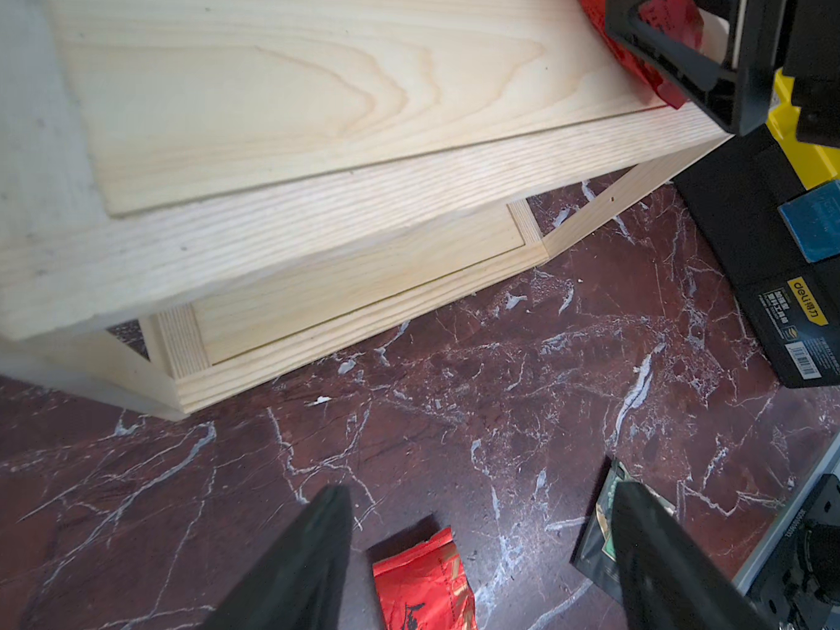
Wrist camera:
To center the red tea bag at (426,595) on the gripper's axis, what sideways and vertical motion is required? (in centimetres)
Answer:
The gripper should go 3.5 cm to the left and 20.8 cm down.
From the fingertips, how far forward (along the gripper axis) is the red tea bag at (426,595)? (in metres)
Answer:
Roughly 0.085 m.
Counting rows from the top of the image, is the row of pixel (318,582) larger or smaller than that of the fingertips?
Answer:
The row number is larger for pixel (318,582).
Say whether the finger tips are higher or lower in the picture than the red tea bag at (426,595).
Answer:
The finger tips are higher in the picture.
